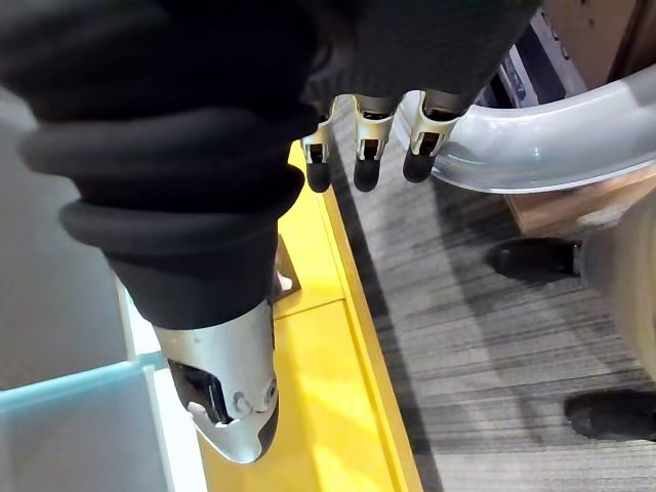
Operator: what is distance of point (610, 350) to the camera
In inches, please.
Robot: 18.7 in
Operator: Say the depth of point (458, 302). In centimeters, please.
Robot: 59.0 cm
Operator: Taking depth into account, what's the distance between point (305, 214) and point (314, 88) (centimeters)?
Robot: 45.5 cm
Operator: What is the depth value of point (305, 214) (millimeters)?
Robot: 515 mm
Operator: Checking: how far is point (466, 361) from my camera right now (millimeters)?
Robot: 580 mm
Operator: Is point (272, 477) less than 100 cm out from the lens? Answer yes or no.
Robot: yes
